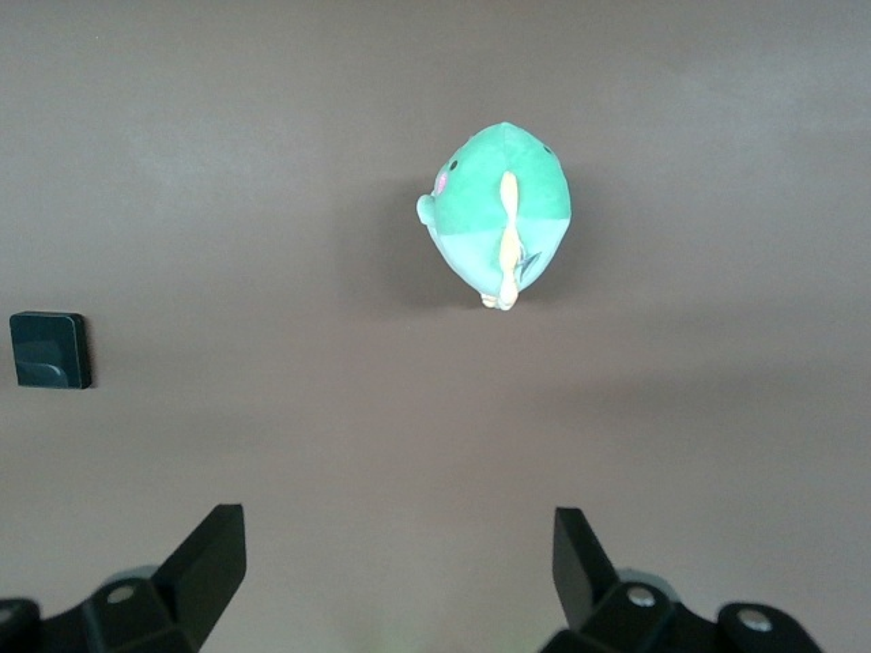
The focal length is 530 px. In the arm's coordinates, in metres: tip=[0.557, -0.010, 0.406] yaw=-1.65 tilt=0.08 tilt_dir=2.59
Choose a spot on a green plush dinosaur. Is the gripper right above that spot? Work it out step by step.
Green plush dinosaur: pixel (494, 214)
Going straight down, the gripper lands at: (438, 313)
Offset right in the image ≈ 0.045 m
Offset up in the image ≈ 0.099 m
Image right, in the arm's axes = (cos(yaw), sin(yaw)) = (cos(-1.65), sin(-1.65)) = (-0.079, -0.997)
Image up, in the arm's axes = (-sin(yaw), cos(yaw)) = (0.997, -0.079)
Move = offset right × image right + offset up × image up = 0.045 × (-0.079, -0.997) + 0.099 × (0.997, -0.079) = (0.095, -0.053) m
Target = tip + move = (0.557, -0.010) + (0.095, -0.053) = (0.652, -0.063) m
Length of the move = √(0.095² + (-0.053)²) = 0.109 m
Lined up (within 0.02 m)? 0.109 ≥ 0.02, so no
